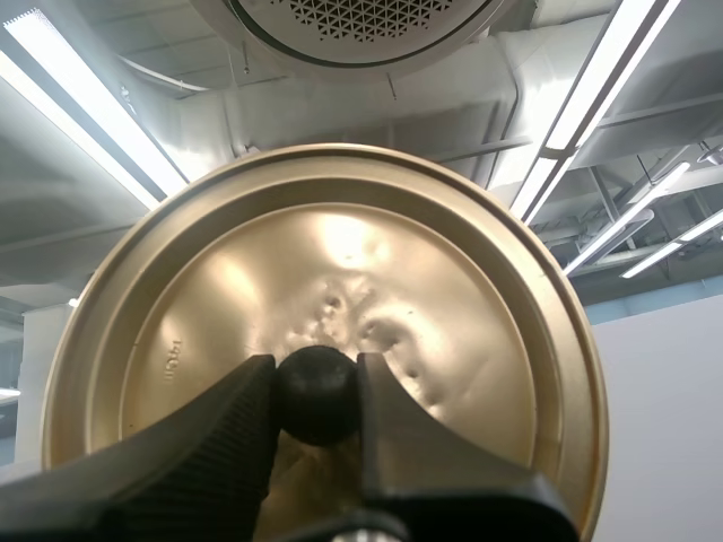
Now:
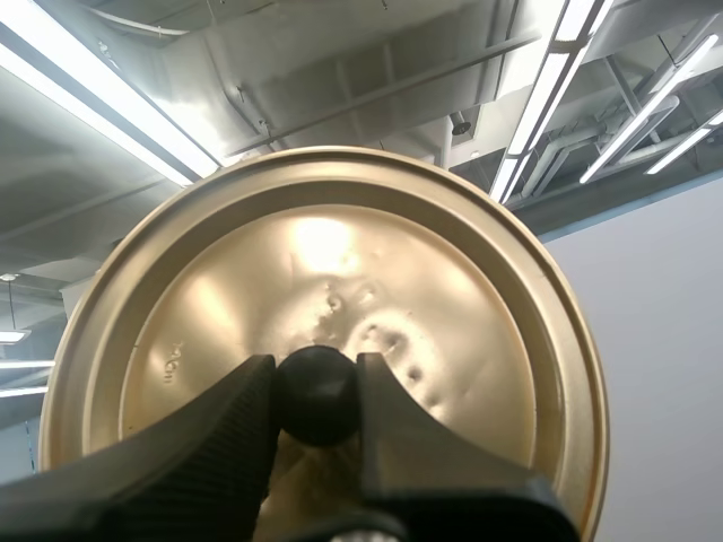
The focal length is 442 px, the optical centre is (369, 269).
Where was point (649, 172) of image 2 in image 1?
[624, 275]
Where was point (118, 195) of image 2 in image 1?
[108, 229]
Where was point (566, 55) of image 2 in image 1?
[554, 161]
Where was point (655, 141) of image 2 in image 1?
[631, 248]
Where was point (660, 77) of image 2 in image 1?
[637, 191]
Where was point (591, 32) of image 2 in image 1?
[578, 144]
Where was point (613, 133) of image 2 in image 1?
[593, 235]
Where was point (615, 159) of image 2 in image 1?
[593, 259]
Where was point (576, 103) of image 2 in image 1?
[560, 203]
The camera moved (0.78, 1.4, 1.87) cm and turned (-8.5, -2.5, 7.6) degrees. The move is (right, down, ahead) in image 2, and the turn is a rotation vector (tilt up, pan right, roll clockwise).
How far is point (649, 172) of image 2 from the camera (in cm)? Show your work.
In image 1: (624, 275)
Lens distortion: small
Corrected for the turn = (624, 275) rotated by (8.5, 2.5, -7.6) degrees = (649, 172)
Shift in x = 649 - 649 = 0 px, too small to triangulate
Depth: about 475.2 cm
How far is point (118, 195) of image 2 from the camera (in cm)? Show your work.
In image 1: (108, 229)
Lens distortion: small
Corrected for the turn = (108, 229) rotated by (8.5, 2.5, -7.6) degrees = (122, 197)
Shift in x = 122 - 118 = 4 px, too small to triangulate
Depth: about 272.3 cm
